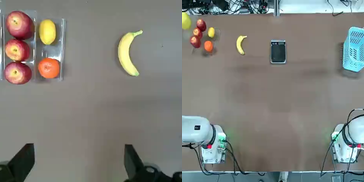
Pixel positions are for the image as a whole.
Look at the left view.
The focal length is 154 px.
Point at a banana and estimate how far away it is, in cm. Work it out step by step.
Position in the image: (126, 53)
Edge pixels: (127, 73), (130, 32)
Apparent span = sqrt((130 - 127)^2 + (73 - 32)^2) = 41 px
Actual span ≈ 15.2 cm
Depth = focal length * actual span / apparent span = 154 * 15.2 / 41 = 57.1 cm
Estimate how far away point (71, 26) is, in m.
0.59
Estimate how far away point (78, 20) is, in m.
0.58
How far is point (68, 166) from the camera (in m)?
0.70
